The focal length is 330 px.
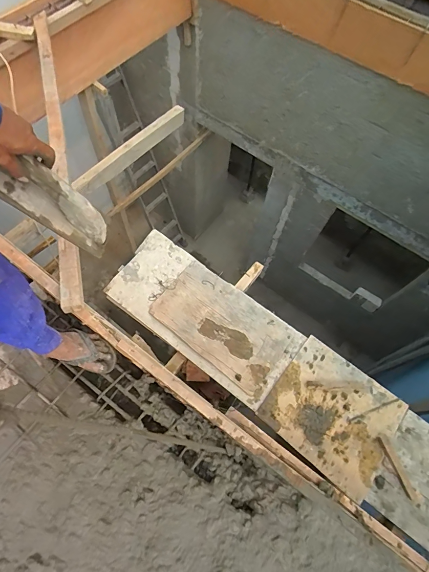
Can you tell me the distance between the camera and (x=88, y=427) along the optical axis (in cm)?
90.2

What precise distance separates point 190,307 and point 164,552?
877 millimetres

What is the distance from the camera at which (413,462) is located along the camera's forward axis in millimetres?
1248

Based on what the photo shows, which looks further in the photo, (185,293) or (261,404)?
(185,293)

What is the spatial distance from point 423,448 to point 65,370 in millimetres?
1333

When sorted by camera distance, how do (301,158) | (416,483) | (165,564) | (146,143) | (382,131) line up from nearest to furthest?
(165,564) < (416,483) < (146,143) < (382,131) < (301,158)

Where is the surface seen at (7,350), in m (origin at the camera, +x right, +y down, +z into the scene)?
(-0.604, 0.187, 0.968)

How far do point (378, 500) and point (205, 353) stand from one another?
2.702 feet

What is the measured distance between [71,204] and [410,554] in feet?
3.524

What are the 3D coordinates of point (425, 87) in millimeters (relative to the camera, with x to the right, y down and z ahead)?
(1167, -1099, 1839)

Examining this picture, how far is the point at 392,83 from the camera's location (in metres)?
1.940

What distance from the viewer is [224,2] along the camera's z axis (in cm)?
202.3

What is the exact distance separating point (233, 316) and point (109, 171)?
1.188m

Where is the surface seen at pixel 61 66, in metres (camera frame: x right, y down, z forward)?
(-0.886, -1.271, 1.919)

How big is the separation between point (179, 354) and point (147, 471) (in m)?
0.640

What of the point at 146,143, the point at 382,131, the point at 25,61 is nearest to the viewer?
the point at 25,61

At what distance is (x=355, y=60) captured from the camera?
6.329 ft

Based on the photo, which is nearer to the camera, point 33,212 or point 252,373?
point 33,212

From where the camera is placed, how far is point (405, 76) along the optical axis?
1.858m

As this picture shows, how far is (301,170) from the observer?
8.823 ft

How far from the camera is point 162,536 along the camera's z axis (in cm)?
77.4

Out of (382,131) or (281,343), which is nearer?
(281,343)

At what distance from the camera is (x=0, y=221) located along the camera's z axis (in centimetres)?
161.9
